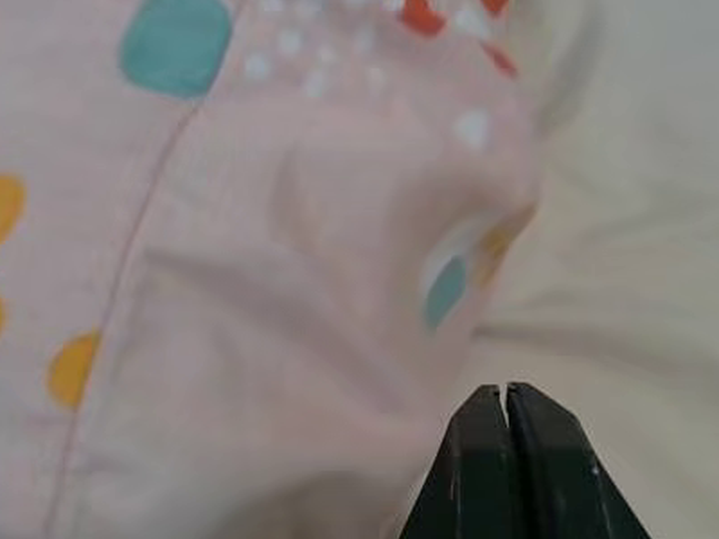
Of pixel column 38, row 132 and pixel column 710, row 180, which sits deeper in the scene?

pixel column 710, row 180

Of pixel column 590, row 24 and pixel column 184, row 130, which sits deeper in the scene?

pixel column 590, row 24

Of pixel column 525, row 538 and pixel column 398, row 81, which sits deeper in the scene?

pixel column 398, row 81

